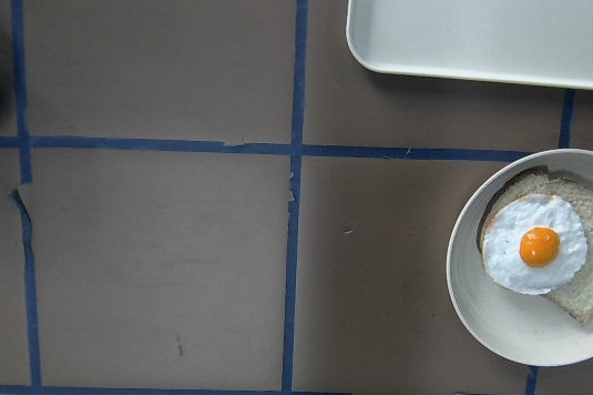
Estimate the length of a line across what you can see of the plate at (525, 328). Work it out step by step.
True span ≈ 19.9 cm
Edges: (557, 150), (557, 364)
Apparent span = 364 - 150 = 214 px
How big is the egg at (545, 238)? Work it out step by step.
True span ≈ 9.4 cm
Edges: (485, 269), (581, 221)
Apparent span = sqrt((581 - 485)^2 + (269 - 221)^2) = 107 px
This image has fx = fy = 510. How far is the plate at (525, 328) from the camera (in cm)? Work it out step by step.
Depth = focal length * true span / apparent span = 510 * 19.9 / 214 = 47.4 cm
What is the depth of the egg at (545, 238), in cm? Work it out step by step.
Depth = focal length * true span / apparent span = 510 * 9.4 / 107 = 44.8 cm
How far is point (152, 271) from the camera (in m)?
0.478
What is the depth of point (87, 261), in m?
0.475
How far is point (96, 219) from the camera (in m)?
0.467
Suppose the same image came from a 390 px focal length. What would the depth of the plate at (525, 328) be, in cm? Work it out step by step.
Depth = focal length * true span / apparent span = 390 * 19.9 / 214 = 36.3 cm
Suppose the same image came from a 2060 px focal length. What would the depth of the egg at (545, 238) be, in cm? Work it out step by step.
Depth = focal length * true span / apparent span = 2060 * 9.4 / 107 = 181.0 cm
